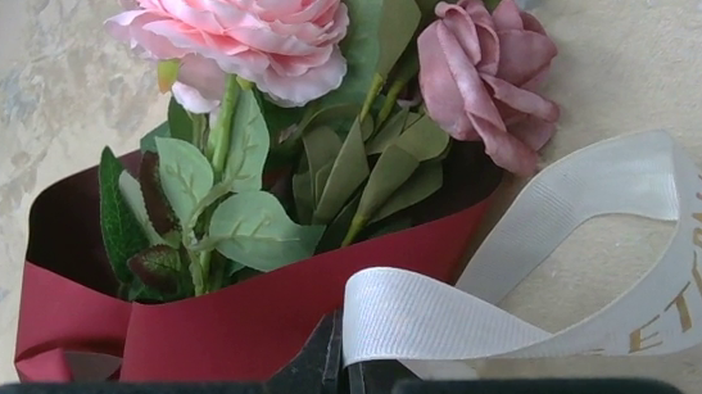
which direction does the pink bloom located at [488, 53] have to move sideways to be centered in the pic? left
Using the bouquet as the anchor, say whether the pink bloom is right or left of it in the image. right
